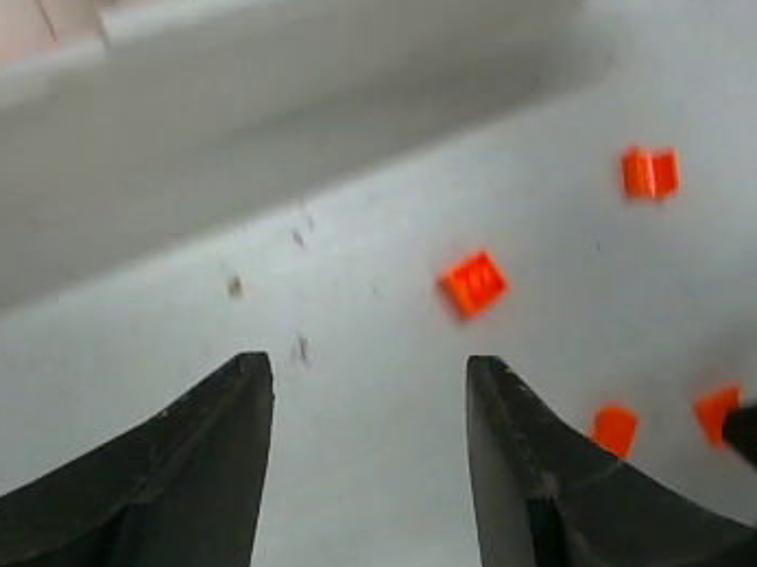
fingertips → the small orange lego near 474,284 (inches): 4.8
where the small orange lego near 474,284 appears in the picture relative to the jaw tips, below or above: above
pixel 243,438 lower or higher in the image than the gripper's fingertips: lower
